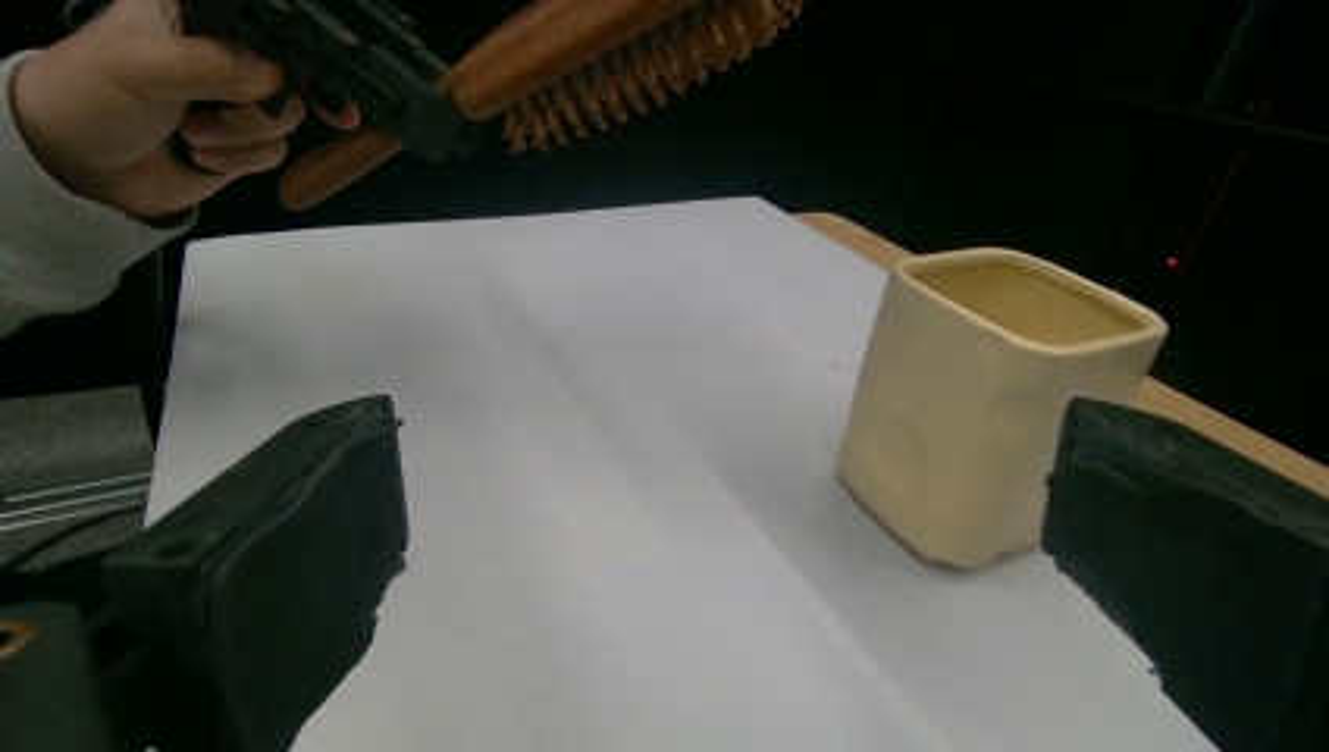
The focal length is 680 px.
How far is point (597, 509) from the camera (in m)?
0.30
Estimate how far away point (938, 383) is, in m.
0.25
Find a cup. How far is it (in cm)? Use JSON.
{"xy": [1007, 336], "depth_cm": 22.6}
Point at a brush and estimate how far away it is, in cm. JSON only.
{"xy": [587, 61], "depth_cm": 21.6}
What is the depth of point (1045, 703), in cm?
23.5
